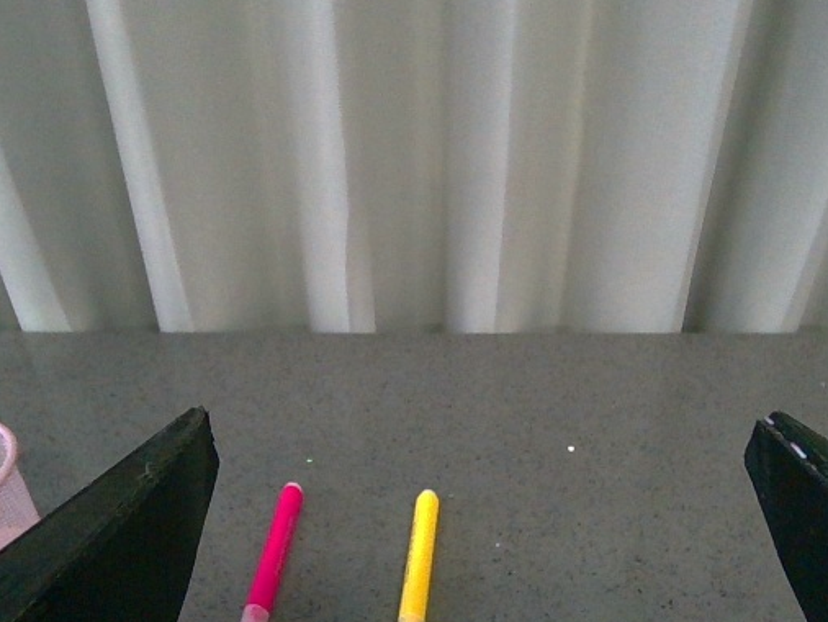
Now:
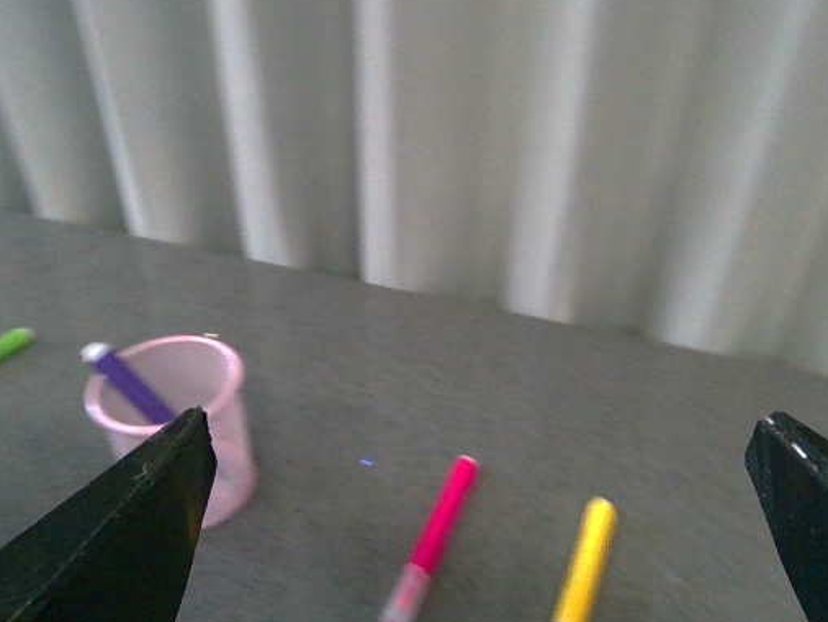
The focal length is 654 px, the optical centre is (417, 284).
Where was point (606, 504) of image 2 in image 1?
[430, 494]
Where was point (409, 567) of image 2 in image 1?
[248, 609]
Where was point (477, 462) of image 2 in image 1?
[302, 486]
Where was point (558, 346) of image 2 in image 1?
[367, 356]
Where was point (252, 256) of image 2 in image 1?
[25, 328]
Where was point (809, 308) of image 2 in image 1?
[577, 278]
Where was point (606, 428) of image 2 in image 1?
[422, 423]
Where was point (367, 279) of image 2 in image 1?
[164, 328]
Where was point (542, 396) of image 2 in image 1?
[358, 407]
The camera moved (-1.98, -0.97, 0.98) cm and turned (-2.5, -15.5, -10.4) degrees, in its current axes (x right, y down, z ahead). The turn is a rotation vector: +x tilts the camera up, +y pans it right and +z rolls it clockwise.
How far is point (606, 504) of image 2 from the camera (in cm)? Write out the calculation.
Same point in image 1: (430, 494)
Lens distortion: small
Without the rotation = (430, 494) rotated by (2.5, 15.5, 10.4) degrees = (573, 485)
Disparity in x = 573 - 606 = -33 px
Pixels from centre = 573 - 417 = 156 px
Depth = (focal length * move right - pixels from centre * move ahead) / disparity = (654 * (-1.98) - 156 * 0.98) / (-33) = (-1294.92 - 152.88) / (-33) = -1447.8 / (-33) = 43.9 cm
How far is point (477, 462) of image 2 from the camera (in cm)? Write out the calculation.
Same point in image 1: (302, 486)
Lens distortion: small
Without the rotation = (302, 486) rotated by (2.5, 15.5, 10.4) degrees = (449, 444)
Disparity in x = 449 - 477 = -28 px
Pixels from centre = 449 - 417 = 32 px
Depth = (focal length * move right - pixels from centre * move ahead) / disparity = (654 * (-1.98) - 32 * 0.98) / (-28) = (-1294.92 - 31.36) / (-28) = -1326.28 / (-28) = 47.4 cm
